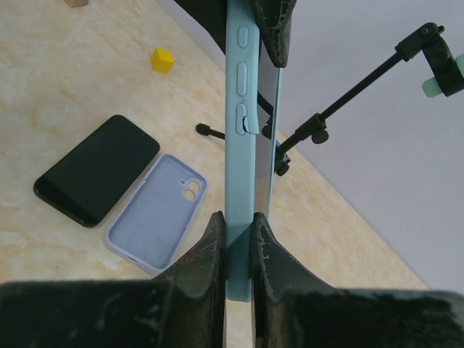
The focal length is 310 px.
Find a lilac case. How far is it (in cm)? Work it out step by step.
Position in the image: (146, 232)
Opposite edges: (132, 196), (186, 232)
Size in the image = sqrt((186 - 132)^2 + (232 - 196)^2) = 65 px
Real size ≈ 7.5 cm
Distance from the camera = focal length * real size / size in the image = 310 * 7.5 / 65 = 35.8 cm
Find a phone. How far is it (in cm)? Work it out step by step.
Position in the image: (82, 186)
Opposite edges: (73, 148), (124, 191)
Size in the image = sqrt((124 - 73)^2 + (191 - 148)^2) = 67 px
Real size ≈ 7.1 cm
Distance from the camera = focal length * real size / size in the image = 310 * 7.1 / 67 = 32.9 cm
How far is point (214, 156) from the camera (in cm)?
48.3
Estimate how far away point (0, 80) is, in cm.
33.4
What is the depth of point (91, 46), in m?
0.44
